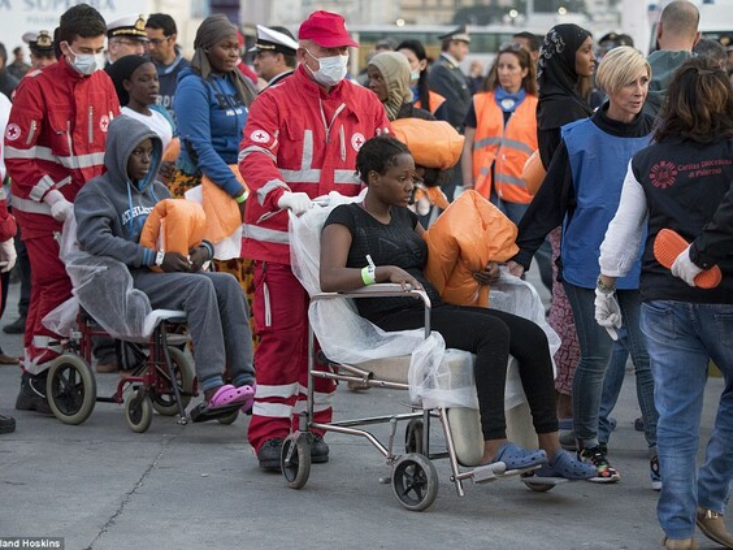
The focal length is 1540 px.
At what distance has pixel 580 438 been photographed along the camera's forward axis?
6952mm

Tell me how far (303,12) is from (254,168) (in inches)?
1411

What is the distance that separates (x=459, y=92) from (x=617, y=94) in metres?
6.77

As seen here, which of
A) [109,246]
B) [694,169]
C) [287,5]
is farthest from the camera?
[287,5]

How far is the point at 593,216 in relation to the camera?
668cm

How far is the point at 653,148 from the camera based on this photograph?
5604mm

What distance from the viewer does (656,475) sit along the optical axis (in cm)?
664

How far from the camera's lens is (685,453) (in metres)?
5.52

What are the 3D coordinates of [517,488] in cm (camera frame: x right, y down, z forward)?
(66, 92, 669)

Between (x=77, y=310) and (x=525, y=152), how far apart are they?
3.84 meters

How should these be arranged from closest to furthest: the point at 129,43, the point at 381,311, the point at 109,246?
1. the point at 381,311
2. the point at 109,246
3. the point at 129,43

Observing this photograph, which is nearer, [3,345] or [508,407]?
[508,407]

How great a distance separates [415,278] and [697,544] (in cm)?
156

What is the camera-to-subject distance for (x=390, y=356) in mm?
6313

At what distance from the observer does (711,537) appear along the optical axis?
18.6ft

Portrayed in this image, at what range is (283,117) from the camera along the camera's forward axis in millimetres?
6944

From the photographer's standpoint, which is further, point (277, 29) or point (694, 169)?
point (277, 29)

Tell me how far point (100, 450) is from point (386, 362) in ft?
5.88

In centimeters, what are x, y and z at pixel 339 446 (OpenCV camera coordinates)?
(-13, 84, 759)

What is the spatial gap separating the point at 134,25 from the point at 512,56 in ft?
8.61

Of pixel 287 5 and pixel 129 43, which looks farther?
pixel 287 5

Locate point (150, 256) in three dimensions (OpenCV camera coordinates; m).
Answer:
(-1.11, -0.09, 7.90)

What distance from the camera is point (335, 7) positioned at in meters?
42.1
